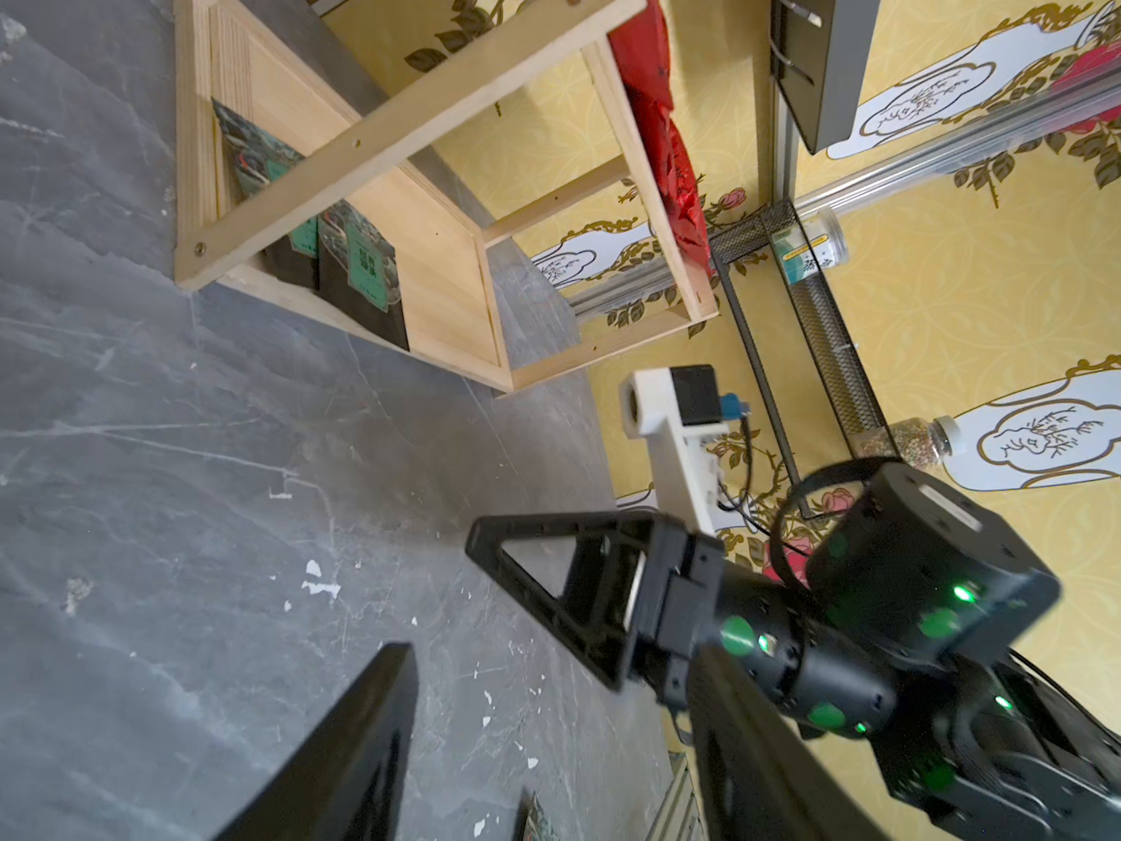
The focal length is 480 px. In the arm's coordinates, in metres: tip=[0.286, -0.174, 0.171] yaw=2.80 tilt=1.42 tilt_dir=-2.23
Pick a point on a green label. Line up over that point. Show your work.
Green label: pixel (362, 256)
Going straight down, the gripper lands at: (68, 748)
Offset right in the picture ≈ 0.005 m
Offset up in the picture ≈ 0.252 m
Picture right, in the arm's axes = (cos(yaw), sin(yaw)) = (cos(2.80), sin(2.80)) = (-0.942, 0.335)
Picture up, in the arm's axes = (-sin(yaw), cos(yaw)) = (-0.335, -0.942)
Move = offset right × picture right + offset up × picture up = 0.005 × (-0.942, 0.335) + 0.252 × (-0.335, -0.942) = (-0.089, -0.236) m
Target = tip + move = (0.286, -0.174) + (-0.089, -0.236) = (0.197, -0.410) m
Distance to move = √((-0.089)² + (-0.236)²) = 0.252 m
Lined up before the move (within 0.02 m)? 0.252 ≥ 0.02, so no
